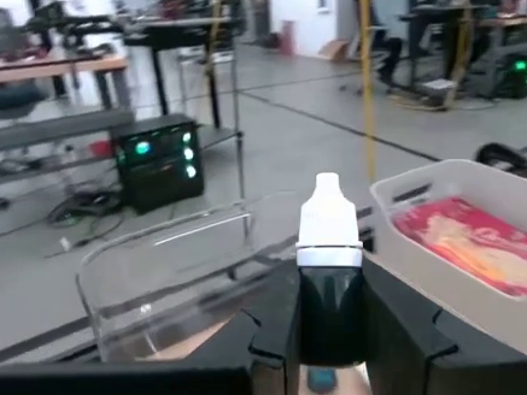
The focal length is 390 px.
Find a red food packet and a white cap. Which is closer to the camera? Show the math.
Red food packet: pixel (525, 266), depth ≈ 30.5 cm
White cap: pixel (329, 243), depth ≈ 9.9 cm
Compare the depths: 9.9 < 30.5
Answer: white cap
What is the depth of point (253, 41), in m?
6.078
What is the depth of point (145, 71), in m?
3.101
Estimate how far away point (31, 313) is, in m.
1.544
